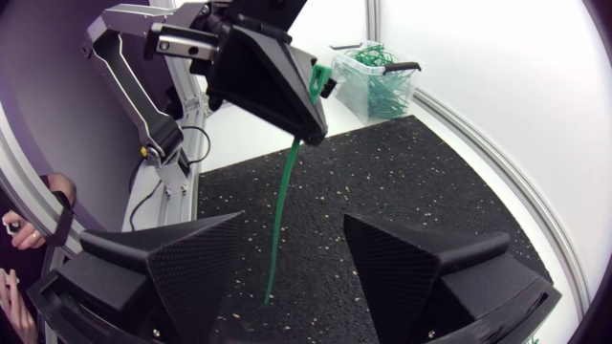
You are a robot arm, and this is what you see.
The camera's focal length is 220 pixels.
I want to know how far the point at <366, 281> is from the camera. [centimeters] It's 8.4 centimeters away.
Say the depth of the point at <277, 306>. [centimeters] The camera is 25.4 centimeters from the point at <277, 306>.
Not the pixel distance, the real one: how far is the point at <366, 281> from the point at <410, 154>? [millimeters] About 424 millimeters apart.
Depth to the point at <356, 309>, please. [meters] Somewhere near 0.237 meters.
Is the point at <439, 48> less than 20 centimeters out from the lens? no
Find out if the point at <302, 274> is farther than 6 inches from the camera yes
